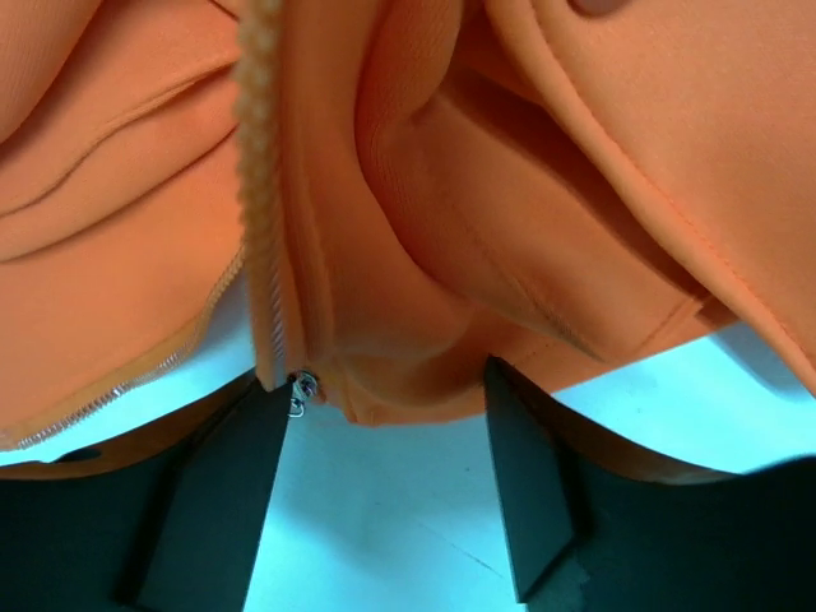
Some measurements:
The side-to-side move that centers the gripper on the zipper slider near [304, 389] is 1.1 in to the left.
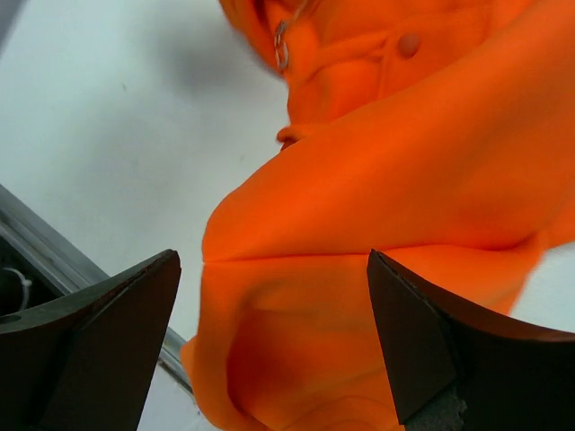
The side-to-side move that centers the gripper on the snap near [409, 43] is 3.7 in to the right.
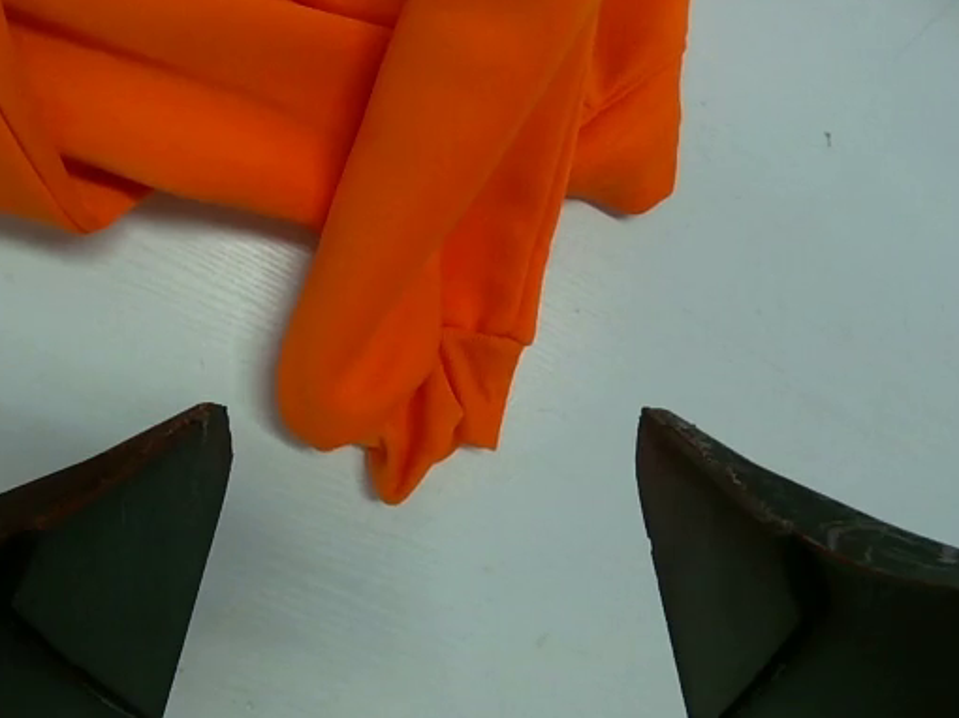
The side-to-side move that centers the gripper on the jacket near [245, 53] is 3.0 in to the left.
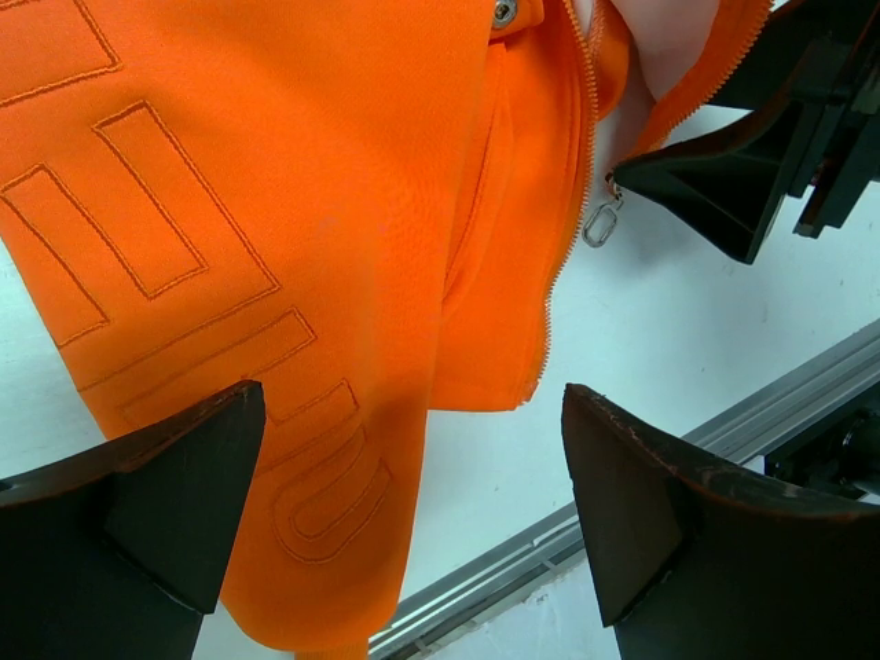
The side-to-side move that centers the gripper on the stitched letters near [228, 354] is 2.5 in to the left.
